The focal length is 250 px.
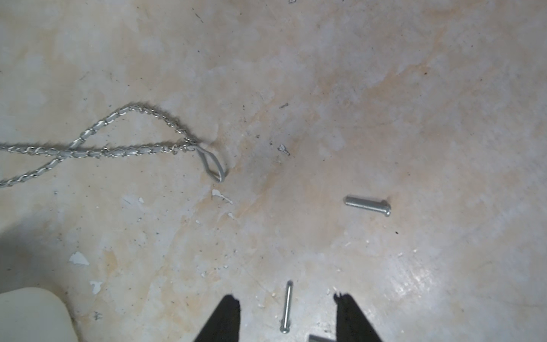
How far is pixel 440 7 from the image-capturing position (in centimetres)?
19.4

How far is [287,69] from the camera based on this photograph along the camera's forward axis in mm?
212

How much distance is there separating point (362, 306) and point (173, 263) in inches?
6.18

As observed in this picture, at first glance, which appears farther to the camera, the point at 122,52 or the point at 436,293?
the point at 122,52

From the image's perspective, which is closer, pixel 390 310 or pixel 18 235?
pixel 390 310

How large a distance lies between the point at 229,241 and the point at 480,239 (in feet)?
0.619

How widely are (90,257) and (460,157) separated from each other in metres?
0.319

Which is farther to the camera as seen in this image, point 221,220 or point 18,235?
point 18,235

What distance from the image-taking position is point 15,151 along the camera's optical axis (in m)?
0.251

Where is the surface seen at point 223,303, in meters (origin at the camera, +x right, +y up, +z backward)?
(-0.017, -0.042, -0.088)

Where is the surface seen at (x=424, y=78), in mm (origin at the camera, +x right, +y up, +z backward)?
(117, 67, -194)

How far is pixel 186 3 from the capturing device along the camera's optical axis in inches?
9.11

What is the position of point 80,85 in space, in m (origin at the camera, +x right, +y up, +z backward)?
(-0.186, 0.077, -0.245)

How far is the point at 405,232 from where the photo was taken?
19.0 cm

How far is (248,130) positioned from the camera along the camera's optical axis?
0.215 m

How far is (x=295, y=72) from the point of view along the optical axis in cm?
21.1

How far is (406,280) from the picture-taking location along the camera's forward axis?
18.9cm

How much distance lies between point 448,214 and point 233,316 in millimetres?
173

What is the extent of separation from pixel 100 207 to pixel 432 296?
0.931 ft

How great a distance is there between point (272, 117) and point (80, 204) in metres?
0.194

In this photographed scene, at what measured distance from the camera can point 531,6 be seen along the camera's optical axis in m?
0.184
